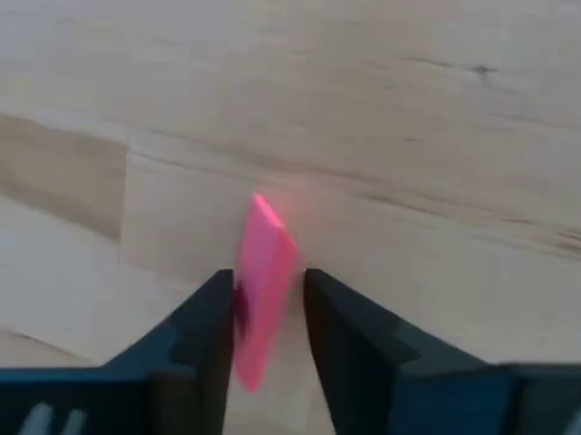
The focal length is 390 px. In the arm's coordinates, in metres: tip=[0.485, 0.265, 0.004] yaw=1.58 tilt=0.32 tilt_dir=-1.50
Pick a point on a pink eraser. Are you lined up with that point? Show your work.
Pink eraser: pixel (268, 249)
Going straight down, the gripper lands at: (275, 285)
Error right in the picture ≈ -0.002 m
Error up in the picture ≈ 0.012 m
Picture right, in the arm's axes = (cos(yaw), sin(yaw)) = (cos(1.58), sin(1.58)) = (-0.009, 1.000)
Picture up, in the arm's axes = (-sin(yaw), cos(yaw)) = (-1.000, -0.009)
Move = error right * picture right + error up * picture up = -0.002 * (-0.009, 1.000) + 0.012 * (-1.000, -0.009) = (-0.012, -0.002) m
New position = tip + move = (0.485, 0.265) + (-0.012, -0.002) = (0.473, 0.263) m
Distance to move = sqrt((-0.012)^2 + (-0.002)^2) = 0.012 m
Lined up (within 0.02 m)? 0.012 < 0.02, so yes
